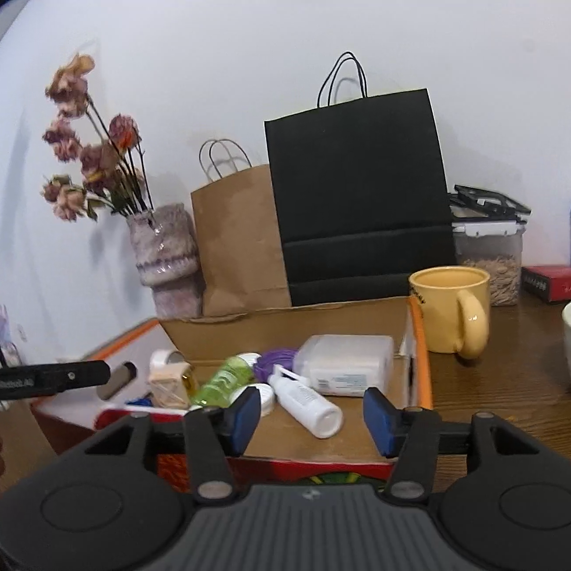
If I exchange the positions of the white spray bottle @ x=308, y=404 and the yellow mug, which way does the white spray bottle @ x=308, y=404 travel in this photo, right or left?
right
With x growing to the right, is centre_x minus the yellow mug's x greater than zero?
no
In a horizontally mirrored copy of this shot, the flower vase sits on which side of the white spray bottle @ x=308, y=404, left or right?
right
